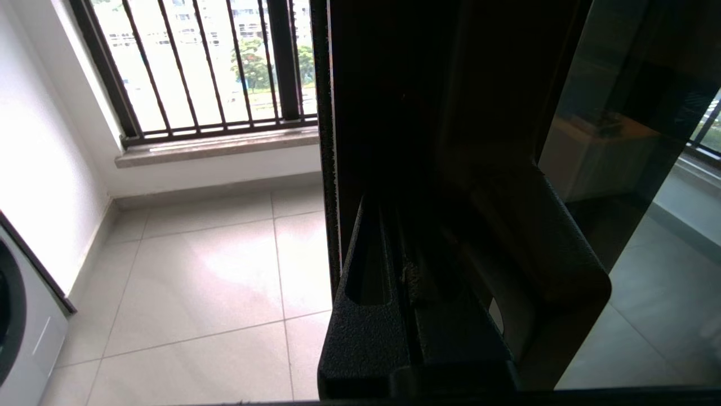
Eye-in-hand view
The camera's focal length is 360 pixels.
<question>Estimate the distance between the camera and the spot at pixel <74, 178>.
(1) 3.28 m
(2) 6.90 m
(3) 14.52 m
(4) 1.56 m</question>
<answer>4</answer>
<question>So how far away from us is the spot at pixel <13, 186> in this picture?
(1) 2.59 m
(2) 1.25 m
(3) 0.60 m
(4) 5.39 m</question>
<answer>2</answer>
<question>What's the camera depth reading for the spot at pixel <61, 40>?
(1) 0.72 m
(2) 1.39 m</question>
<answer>2</answer>
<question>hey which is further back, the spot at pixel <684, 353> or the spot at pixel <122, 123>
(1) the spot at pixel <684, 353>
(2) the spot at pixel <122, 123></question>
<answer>2</answer>
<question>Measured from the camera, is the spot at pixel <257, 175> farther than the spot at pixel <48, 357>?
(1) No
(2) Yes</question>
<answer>2</answer>
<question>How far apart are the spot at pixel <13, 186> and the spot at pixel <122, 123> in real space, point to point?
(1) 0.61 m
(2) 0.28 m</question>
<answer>1</answer>
